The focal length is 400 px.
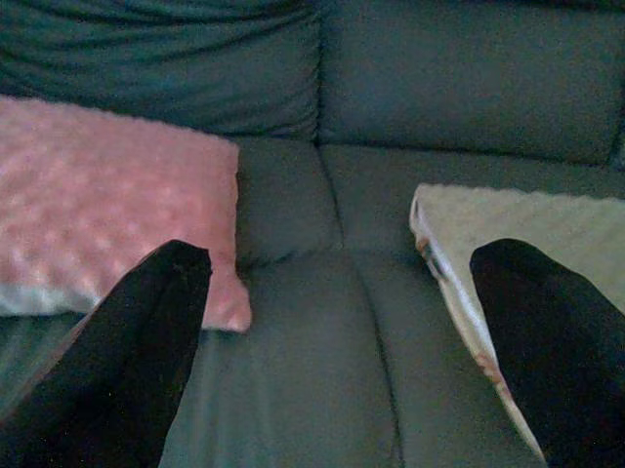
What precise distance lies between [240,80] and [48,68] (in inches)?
9.89

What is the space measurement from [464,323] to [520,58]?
0.52 meters

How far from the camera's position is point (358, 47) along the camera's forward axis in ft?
1.96

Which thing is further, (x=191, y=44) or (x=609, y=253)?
(x=191, y=44)

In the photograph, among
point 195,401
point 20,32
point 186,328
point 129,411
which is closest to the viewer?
point 129,411

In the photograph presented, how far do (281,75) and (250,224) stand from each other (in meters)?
0.28

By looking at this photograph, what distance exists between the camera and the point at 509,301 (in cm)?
8.4

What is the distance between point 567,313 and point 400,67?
0.61 metres

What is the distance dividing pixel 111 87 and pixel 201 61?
126 millimetres

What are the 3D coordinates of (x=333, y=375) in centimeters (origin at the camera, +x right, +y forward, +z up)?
(1.4, 27.5, -10.2)

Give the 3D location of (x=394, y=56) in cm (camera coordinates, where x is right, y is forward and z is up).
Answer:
(12.3, 60.2, 26.6)

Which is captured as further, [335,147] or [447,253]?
[335,147]

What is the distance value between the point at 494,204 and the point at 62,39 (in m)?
0.57

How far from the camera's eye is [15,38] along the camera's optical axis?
1.681 ft

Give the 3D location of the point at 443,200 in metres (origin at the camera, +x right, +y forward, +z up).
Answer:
(0.135, 0.408, 0.030)

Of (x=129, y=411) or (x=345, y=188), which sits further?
(x=345, y=188)

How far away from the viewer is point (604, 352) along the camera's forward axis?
0.06 meters

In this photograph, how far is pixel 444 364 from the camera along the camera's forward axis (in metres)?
0.30

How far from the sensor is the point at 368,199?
496 millimetres

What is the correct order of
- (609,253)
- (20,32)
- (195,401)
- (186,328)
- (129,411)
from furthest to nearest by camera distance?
(20,32)
(609,253)
(195,401)
(186,328)
(129,411)

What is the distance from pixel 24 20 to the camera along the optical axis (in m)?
0.51

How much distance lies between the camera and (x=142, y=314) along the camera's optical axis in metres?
0.07

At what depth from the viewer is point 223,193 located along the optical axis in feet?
1.10
